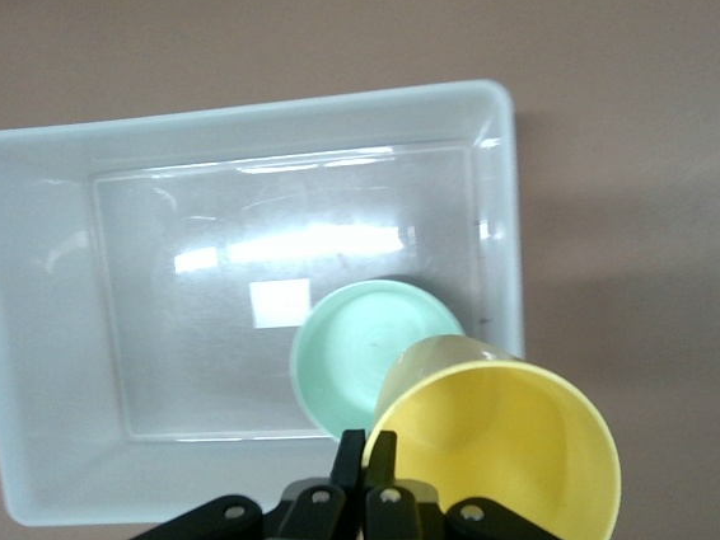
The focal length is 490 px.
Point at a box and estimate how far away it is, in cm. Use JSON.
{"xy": [50, 299], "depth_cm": 34.3}
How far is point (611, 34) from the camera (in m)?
0.334
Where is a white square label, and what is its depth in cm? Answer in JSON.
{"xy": [280, 301], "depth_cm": 37.7}
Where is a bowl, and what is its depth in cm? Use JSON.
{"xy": [355, 350], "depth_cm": 37.3}
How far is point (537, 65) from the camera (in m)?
0.341
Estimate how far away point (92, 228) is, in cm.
37.9
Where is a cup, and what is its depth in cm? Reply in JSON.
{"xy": [498, 441], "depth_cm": 22.0}
